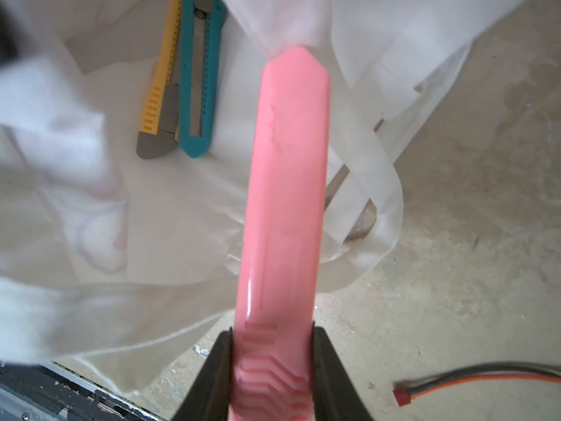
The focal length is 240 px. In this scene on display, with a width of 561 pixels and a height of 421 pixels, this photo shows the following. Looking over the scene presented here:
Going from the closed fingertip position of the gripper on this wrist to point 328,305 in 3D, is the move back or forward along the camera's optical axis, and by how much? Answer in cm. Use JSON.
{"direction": "forward", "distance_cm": 11.8}

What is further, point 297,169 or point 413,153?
point 413,153

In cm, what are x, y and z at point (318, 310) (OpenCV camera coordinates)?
(3.3, 8.4, 21.5)

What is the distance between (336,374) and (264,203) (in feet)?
0.17

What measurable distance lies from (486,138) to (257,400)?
8.63 inches

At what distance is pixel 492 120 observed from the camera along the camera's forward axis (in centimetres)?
18.2

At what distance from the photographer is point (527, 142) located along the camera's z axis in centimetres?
18.1

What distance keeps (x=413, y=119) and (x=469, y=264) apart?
115mm

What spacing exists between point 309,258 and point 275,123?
4.5 cm

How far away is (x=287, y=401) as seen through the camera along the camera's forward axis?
82mm

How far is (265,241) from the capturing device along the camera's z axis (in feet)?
0.27

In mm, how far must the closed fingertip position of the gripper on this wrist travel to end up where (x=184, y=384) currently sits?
214

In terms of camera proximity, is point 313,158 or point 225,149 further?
point 225,149

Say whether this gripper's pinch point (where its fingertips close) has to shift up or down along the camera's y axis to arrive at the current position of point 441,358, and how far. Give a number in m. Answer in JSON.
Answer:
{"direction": "down", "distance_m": 0.066}

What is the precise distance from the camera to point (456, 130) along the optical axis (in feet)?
0.61

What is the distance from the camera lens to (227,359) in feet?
0.26

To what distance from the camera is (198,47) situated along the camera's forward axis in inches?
7.53

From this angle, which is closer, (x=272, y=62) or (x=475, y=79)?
(x=272, y=62)

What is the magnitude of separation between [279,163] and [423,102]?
162 mm

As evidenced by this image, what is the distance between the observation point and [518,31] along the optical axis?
0.570ft

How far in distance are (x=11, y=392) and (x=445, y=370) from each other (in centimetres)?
48.2

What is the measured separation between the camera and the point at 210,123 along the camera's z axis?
19.9 centimetres

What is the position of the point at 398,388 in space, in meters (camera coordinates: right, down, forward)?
(0.103, 0.146, 0.215)

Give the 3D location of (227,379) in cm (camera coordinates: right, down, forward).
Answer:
(-1.8, 5.3, 7.9)

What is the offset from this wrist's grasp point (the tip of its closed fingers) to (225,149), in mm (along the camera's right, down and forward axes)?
(-44, -101, 113)
